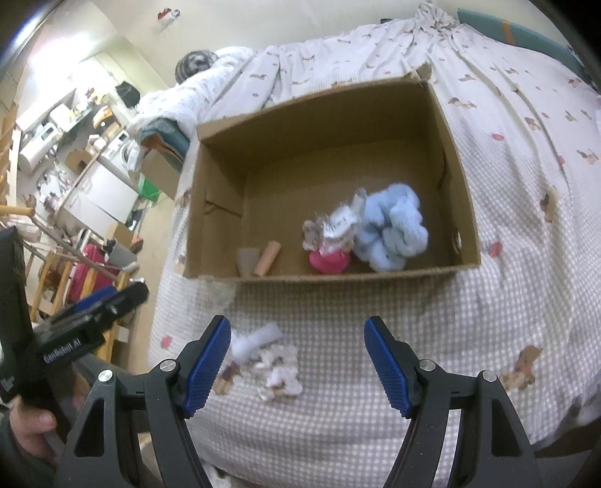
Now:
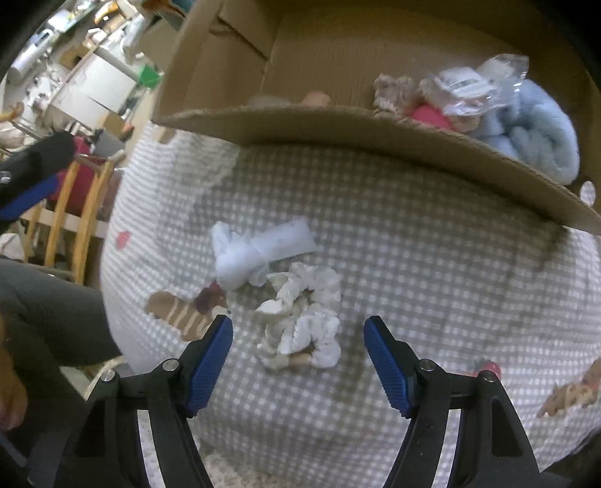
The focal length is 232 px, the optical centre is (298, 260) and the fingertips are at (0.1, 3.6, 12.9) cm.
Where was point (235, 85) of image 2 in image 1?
[227, 243]
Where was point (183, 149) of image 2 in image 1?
[202, 285]
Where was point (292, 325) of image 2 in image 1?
[270, 372]
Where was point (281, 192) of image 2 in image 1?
[261, 308]
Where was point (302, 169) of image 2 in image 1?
[270, 294]
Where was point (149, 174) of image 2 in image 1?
[180, 298]
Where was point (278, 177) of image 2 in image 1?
[258, 301]
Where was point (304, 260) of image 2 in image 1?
[277, 342]
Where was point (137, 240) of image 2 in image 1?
[177, 342]
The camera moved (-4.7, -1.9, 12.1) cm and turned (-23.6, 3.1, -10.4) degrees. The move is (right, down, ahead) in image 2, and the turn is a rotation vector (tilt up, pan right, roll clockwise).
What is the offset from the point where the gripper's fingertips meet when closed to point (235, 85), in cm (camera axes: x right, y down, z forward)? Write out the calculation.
Match in image 1: (227, 243)
Lens distortion: too large to triangulate
Estimated depth ≈ 14.0 cm
Right of the camera ≈ -5.0 cm
Down from the camera ≈ -13.9 cm
Offset = (right, down, depth) - fingertips = (-5.0, -13.9, 14.0) - (0.1, 3.6, 12.9) = (-5.1, -17.5, 1.1) cm
If I closed now, would that point be between the fingertips? no
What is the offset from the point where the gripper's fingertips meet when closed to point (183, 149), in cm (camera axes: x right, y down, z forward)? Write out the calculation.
Match in image 1: (202, 285)
Lens distortion: too large to triangulate
Estimated depth ≈ 17.4 cm
Right of the camera ≈ -10.5 cm
Down from the camera ≈ -10.0 cm
Offset = (right, down, depth) - fingertips = (-10.5, -10.0, 17.4) - (0.1, 3.6, 12.9) = (-10.6, -13.6, 4.5) cm
If I closed now, would that point be between the fingertips? no
